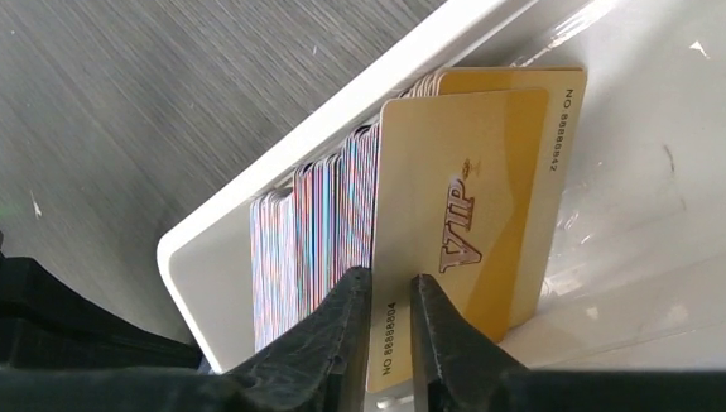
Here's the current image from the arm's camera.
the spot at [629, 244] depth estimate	16.4 cm
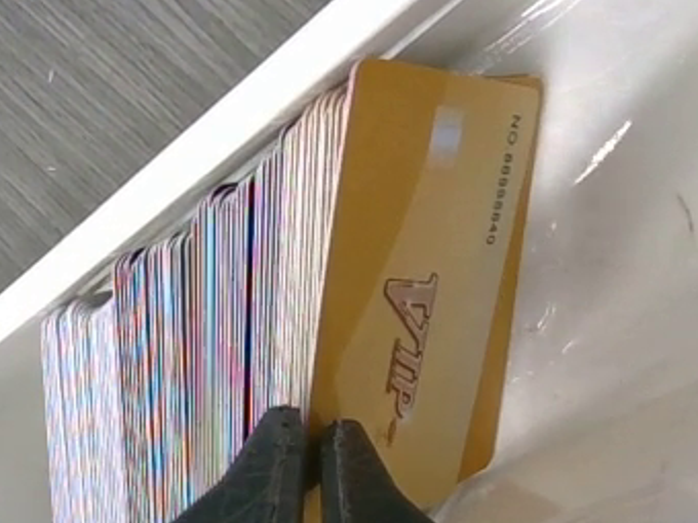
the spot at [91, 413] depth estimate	17.4 cm
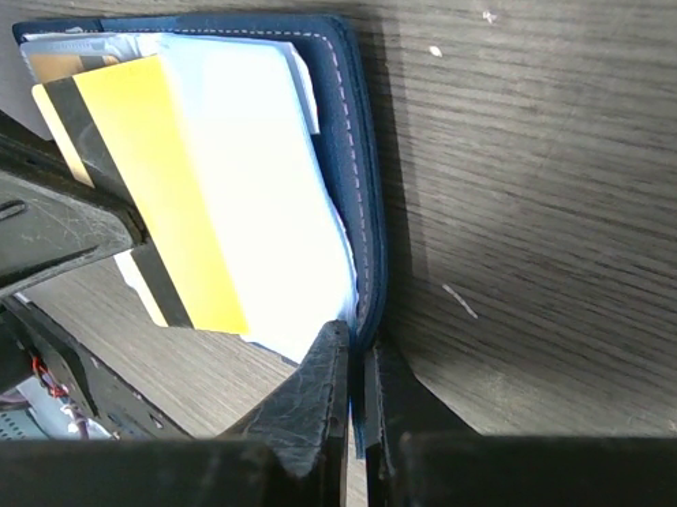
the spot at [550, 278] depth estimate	10.3 cm
